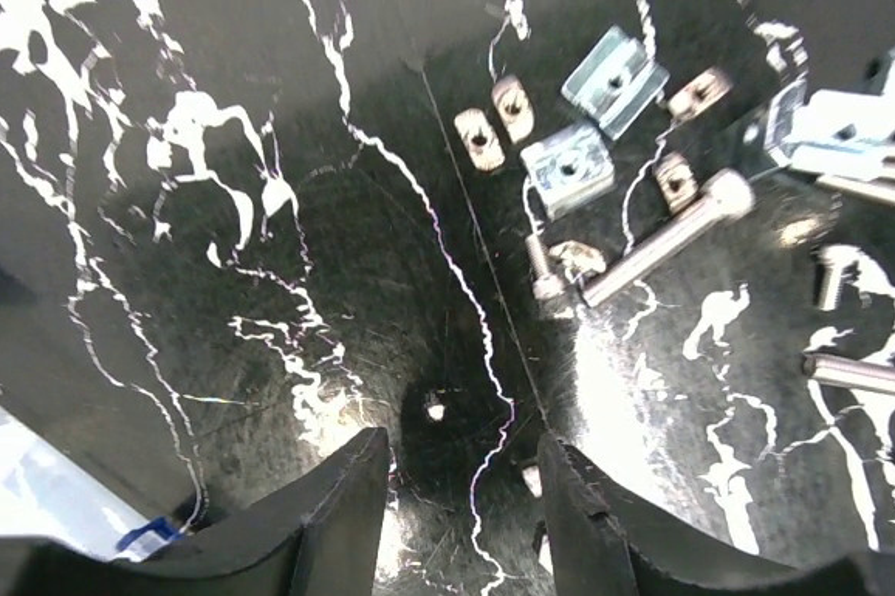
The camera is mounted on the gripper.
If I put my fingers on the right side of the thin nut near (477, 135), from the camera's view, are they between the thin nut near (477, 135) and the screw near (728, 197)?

yes

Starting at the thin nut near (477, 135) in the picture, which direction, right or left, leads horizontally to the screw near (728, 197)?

right

